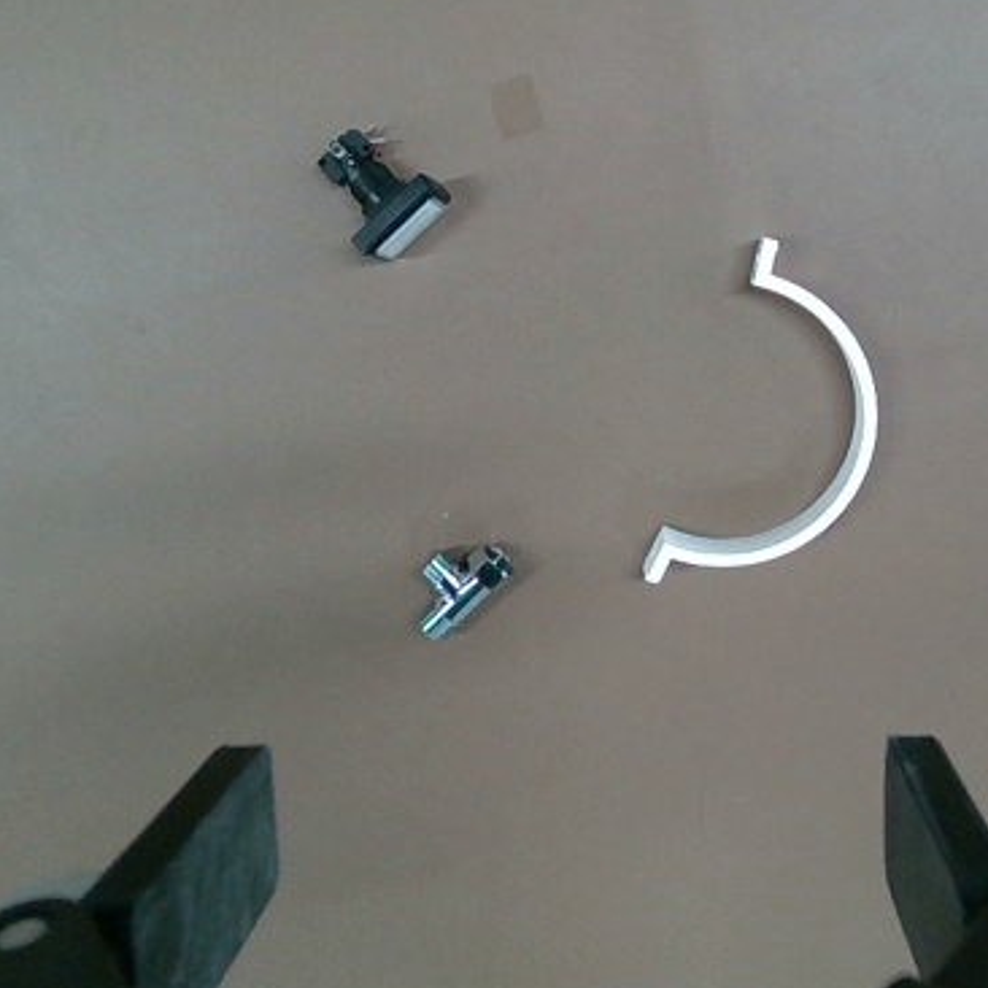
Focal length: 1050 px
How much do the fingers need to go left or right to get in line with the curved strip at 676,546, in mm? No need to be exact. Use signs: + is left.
-23
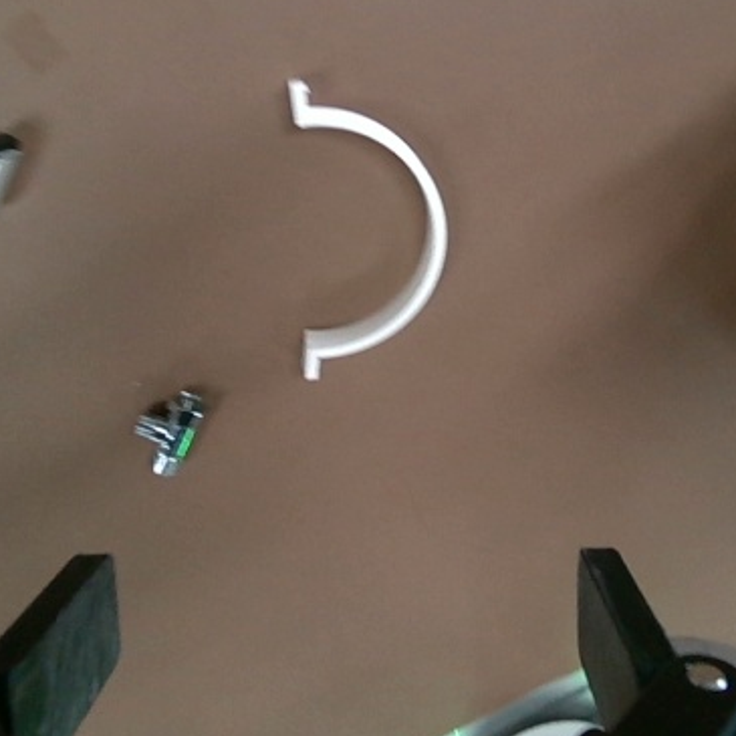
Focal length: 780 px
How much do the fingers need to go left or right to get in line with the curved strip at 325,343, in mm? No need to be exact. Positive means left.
41
